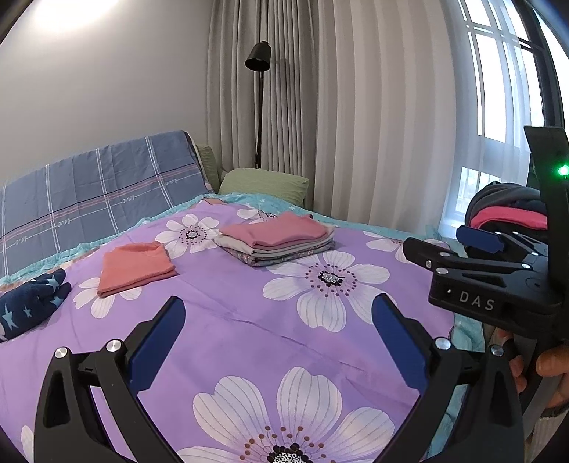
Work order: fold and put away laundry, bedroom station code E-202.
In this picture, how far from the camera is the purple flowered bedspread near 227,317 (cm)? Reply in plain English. Approximately 32.3 cm.
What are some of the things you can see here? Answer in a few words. Bed, folded clothes, curtains, lamp, green pillow
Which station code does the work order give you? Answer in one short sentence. The station code is E-202.
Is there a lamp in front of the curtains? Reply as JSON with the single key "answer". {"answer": "yes"}
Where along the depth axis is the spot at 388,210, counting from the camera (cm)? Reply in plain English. The spot at 388,210 sits about 93.9 cm away.
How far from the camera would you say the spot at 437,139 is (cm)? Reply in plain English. It's about 67.9 cm away.
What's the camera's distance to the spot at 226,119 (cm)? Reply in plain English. I'd estimate 135.5 cm.
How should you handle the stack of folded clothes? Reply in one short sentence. Support the stack from underneath and keep it level so the folds stay neat.
